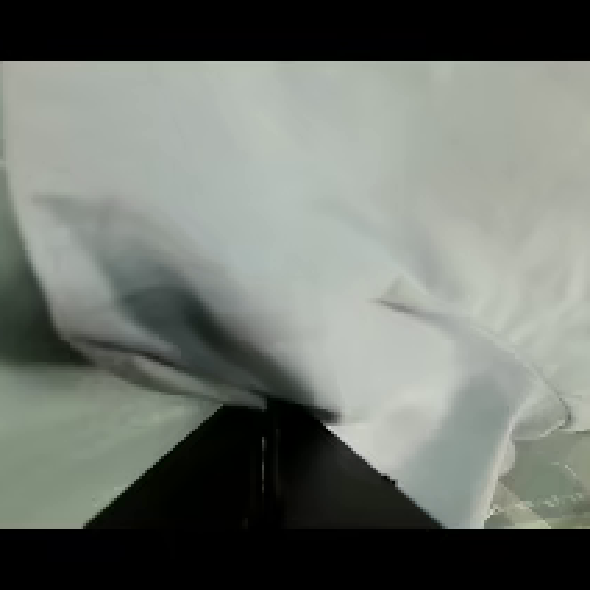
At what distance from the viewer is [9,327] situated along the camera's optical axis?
126 mm

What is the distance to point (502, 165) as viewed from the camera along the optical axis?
167 mm

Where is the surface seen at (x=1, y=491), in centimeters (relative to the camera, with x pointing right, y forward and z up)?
(-6.8, 15.3, -4.6)

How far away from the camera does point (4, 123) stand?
104 mm

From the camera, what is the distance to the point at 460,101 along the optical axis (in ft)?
0.48

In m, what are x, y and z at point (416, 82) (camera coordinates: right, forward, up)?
(0.025, 0.138, 0.043)

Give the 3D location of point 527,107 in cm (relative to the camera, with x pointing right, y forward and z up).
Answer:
(5.4, 15.8, 4.4)

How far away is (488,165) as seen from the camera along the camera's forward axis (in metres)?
0.17

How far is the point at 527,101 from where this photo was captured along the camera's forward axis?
0.514 ft

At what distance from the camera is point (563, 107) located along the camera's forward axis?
164mm

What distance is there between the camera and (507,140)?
0.16 m

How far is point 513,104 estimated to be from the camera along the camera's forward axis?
0.509 feet
